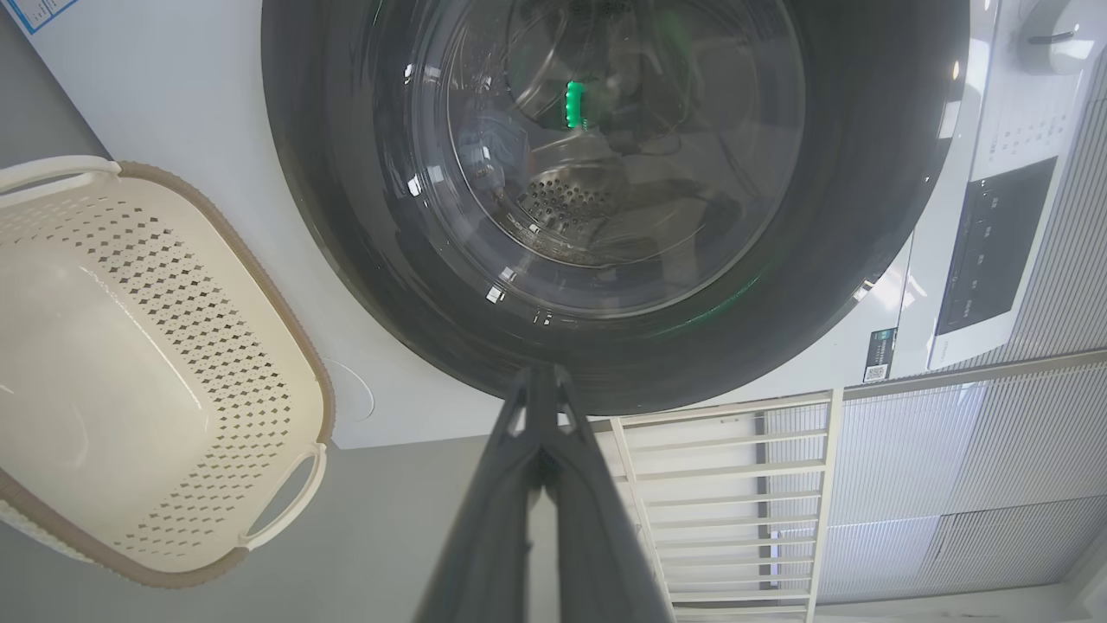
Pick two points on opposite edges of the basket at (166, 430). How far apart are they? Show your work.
True size ≈ 29.5 cm
Edge pixels: (166, 173), (166, 587)
Size in the image = 587 − 173 = 414 px
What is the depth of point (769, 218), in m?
0.317
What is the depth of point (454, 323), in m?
0.367
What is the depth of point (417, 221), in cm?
33.6
